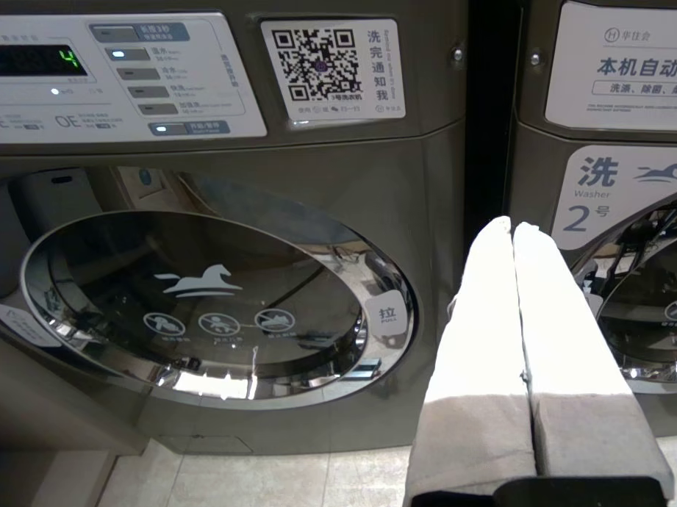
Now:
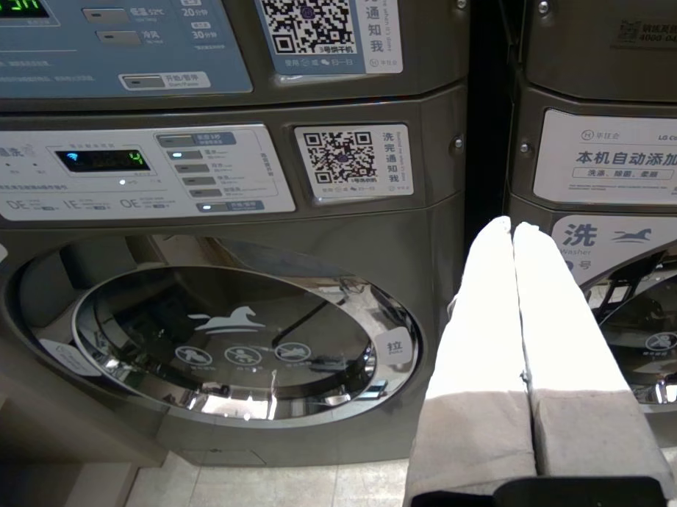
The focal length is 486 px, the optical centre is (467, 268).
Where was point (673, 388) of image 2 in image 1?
out of view
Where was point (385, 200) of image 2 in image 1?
[373, 125]
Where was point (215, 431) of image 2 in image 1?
[200, 415]
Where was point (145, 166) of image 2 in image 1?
[81, 69]
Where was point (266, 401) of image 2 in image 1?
[246, 380]
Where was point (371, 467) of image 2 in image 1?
[365, 456]
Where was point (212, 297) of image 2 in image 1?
[185, 253]
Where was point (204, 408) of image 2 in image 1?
[176, 386]
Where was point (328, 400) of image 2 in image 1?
[315, 380]
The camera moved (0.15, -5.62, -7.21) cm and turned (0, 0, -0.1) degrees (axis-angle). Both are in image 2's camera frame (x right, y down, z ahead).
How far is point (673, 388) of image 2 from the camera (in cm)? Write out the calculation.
Same point in image 1: out of view, so can't triangulate
Depth by eye ≈ 89.8 cm
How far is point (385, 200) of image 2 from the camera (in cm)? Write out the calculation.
Same point in image 1: (373, 125)
Lens distortion: small
Without the rotation = (373, 125) rotated by (0, 0, 0.1) degrees = (373, 125)
Shift in y = 125 - 200 = -75 px
Pixels from centre = 125 - 268 = -143 px
Depth = (focal length × move down - pixels from centre × move ahead) / shift = (486 × (-5.62) - (-143) × (-7.21)) / (-75) = (-2731.32 - 1031.03) / (-75) = -3762.35 / (-75) = 50.2 cm
